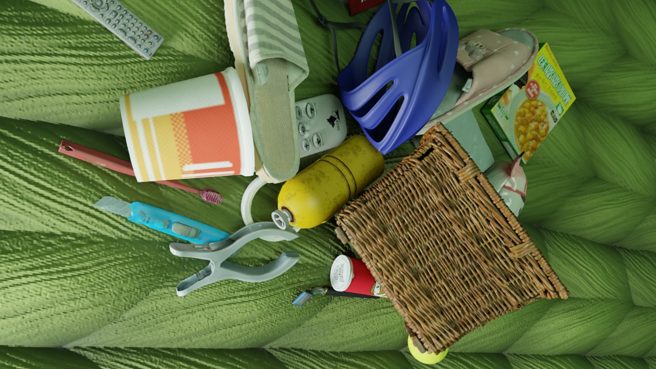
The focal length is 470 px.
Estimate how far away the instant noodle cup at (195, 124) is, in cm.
52.2
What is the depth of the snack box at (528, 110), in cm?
81.6
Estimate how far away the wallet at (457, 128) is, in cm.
72.8
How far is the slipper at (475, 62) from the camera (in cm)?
69.2
